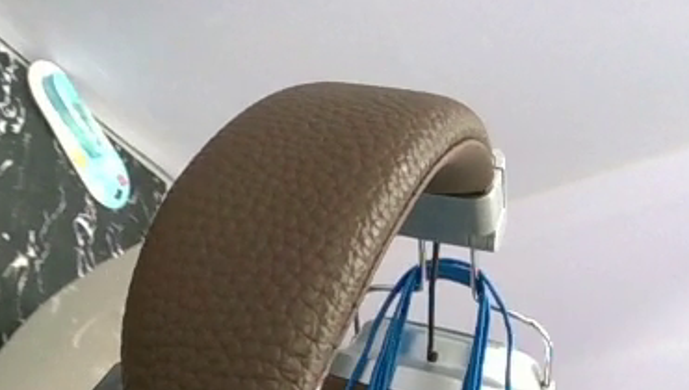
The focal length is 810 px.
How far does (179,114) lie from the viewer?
2.945ft

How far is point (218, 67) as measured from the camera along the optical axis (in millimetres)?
852

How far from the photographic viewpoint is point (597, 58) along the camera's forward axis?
88.9cm

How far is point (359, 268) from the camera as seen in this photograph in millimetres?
106

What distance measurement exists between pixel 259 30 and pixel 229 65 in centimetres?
5.4

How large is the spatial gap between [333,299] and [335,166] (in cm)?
2.1

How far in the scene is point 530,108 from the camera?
941 millimetres

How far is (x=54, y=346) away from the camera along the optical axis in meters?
0.542

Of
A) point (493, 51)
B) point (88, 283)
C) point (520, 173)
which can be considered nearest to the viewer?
point (88, 283)

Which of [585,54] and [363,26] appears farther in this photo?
[585,54]

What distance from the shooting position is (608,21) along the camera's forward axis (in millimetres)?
852

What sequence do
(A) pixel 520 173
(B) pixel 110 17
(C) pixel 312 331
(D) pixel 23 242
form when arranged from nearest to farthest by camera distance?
1. (C) pixel 312 331
2. (D) pixel 23 242
3. (B) pixel 110 17
4. (A) pixel 520 173

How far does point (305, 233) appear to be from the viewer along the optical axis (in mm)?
106

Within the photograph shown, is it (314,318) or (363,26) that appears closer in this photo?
(314,318)

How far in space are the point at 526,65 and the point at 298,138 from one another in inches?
31.56

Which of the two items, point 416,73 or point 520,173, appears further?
point 520,173

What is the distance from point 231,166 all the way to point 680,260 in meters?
0.900

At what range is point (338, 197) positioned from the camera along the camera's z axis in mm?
110

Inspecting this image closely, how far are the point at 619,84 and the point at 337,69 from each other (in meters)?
0.299

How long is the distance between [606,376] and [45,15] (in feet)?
2.276

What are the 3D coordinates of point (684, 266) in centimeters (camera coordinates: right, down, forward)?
(35.9, 8.1, 92.7)

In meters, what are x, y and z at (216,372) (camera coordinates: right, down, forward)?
(-0.016, 0.021, 0.095)

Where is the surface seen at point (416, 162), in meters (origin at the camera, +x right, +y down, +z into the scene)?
(0.010, -0.004, 0.118)
